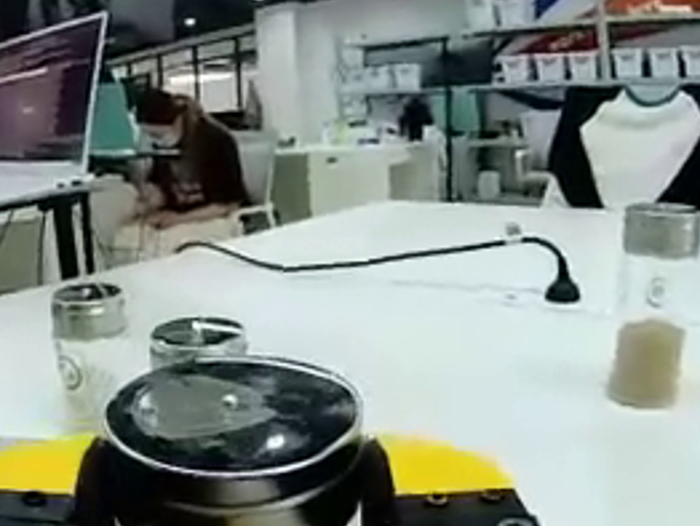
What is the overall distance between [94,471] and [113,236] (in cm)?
216.8

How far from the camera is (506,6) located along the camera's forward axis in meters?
4.927

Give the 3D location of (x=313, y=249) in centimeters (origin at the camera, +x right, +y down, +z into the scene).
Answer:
(-5.2, -1.9, 81.2)

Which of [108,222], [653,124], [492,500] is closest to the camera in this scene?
[492,500]

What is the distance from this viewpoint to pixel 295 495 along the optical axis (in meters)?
0.096

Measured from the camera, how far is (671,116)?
104.0cm

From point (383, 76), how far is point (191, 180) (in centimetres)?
381.2

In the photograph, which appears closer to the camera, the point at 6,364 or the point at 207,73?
the point at 6,364

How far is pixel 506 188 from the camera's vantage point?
515.4 centimetres

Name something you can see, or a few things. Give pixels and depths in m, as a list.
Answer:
- seasoning bottle (236, 497): 0.092 m

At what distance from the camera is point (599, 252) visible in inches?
28.79

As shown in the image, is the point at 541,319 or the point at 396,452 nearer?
the point at 396,452

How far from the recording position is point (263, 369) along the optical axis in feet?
0.432

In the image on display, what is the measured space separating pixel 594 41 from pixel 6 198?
5112mm

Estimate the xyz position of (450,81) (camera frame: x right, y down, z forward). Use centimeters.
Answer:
(73.4, -124.0, 377.9)

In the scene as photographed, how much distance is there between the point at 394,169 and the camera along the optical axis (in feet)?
13.142

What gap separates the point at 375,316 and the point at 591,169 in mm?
864

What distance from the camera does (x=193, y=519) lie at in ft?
0.304
